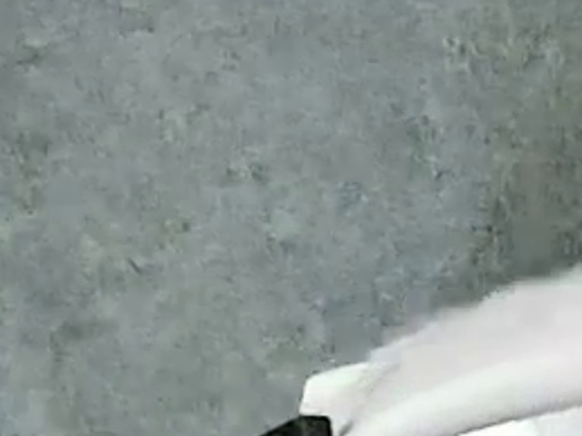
Work out how far point x=16, y=398 is from the camera's viewpoint. [inches] -> 10.5 inches
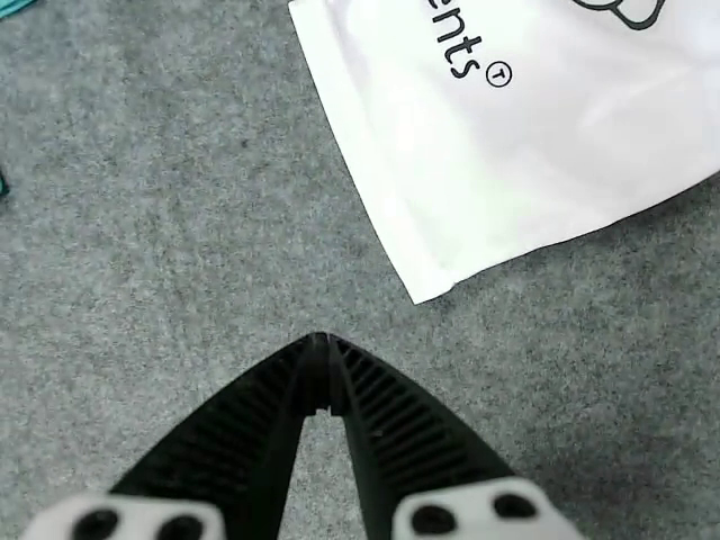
Work out how far point x=660, y=404 is from the camera's viewpoint. [inches] -> 9.5 inches
